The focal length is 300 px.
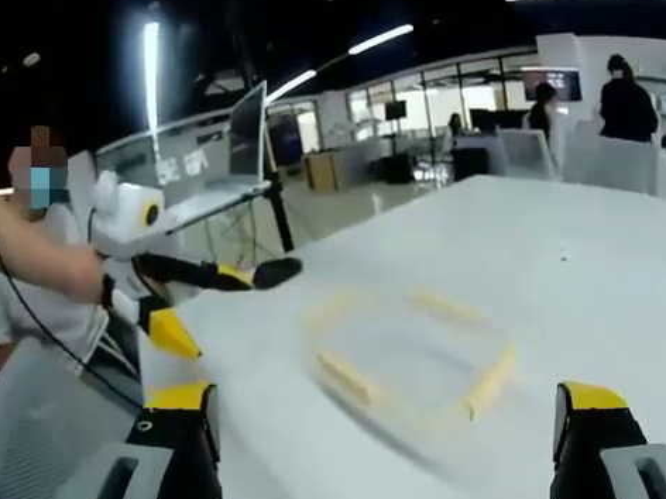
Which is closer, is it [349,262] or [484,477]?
[484,477]

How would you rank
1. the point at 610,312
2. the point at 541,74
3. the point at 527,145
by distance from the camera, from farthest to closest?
1. the point at 541,74
2. the point at 527,145
3. the point at 610,312

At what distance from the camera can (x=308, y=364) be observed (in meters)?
0.319

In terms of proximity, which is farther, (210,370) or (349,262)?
(349,262)

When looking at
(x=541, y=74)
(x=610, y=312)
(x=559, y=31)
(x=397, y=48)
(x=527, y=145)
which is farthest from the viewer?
(x=397, y=48)

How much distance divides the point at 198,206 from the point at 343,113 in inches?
222.82

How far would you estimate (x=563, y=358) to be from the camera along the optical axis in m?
0.215

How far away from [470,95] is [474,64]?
622mm

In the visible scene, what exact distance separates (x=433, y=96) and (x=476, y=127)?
117.3 cm

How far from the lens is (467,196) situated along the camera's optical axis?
0.818 meters

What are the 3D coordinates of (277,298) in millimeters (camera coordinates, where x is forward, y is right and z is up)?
(484, -93, -79)

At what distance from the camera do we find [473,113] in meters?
4.023

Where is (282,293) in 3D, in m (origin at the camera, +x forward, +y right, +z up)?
(0.494, -0.085, -0.074)

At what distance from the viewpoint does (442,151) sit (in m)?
4.651

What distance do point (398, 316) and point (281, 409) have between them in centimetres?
18.6

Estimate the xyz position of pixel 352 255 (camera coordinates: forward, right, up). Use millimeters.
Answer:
(578, 37, -12)

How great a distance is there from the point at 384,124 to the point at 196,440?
223.15 inches

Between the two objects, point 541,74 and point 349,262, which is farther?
point 541,74

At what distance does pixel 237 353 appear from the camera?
1.191 feet

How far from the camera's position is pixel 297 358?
0.333m

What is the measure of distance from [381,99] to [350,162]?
69.17 inches

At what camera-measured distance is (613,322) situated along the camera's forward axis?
0.222 metres

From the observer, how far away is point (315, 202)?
4.440 m
